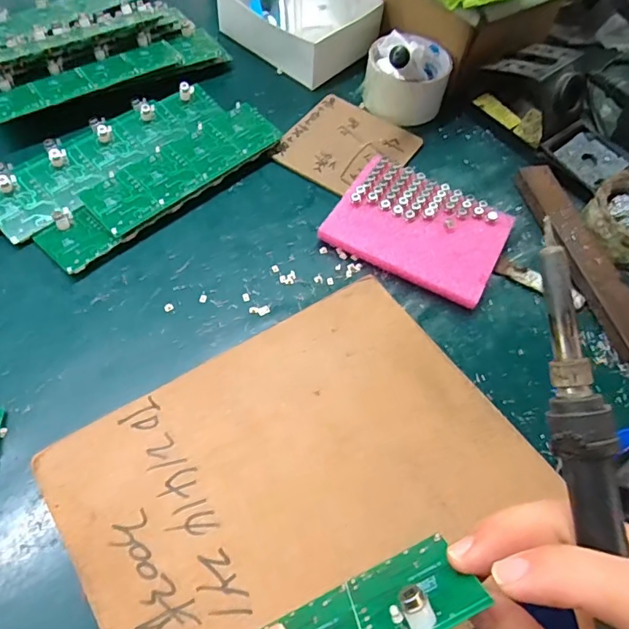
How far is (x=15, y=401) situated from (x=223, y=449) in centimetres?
14.7

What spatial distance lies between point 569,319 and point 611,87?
471 millimetres

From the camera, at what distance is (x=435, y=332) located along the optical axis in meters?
0.398

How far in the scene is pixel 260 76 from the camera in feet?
1.841

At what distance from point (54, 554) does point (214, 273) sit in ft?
0.708

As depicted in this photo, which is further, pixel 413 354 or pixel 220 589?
pixel 413 354

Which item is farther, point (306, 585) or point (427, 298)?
point (427, 298)

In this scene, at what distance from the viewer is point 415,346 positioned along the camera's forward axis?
364 mm

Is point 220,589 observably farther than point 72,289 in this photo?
No

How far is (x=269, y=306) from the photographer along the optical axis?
0.396m

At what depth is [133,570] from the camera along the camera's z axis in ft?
0.910

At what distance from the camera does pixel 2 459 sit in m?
0.322

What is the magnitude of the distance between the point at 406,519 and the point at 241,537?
0.096m

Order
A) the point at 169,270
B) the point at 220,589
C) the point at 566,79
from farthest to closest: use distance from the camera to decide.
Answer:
the point at 566,79 → the point at 169,270 → the point at 220,589

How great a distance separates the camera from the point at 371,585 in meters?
0.207

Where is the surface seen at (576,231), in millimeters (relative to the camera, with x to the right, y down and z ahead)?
(224, -71, 440)

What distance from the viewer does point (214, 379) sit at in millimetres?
341

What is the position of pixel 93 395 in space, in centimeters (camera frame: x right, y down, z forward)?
(-14.9, 5.4, 34.7)

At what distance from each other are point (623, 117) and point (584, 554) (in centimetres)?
50.3

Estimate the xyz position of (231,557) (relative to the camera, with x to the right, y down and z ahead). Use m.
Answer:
(-0.046, 0.135, 0.285)

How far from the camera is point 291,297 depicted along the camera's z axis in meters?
0.401

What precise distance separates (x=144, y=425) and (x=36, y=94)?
1.119ft

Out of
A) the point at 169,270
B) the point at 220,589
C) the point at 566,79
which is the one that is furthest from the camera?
the point at 566,79
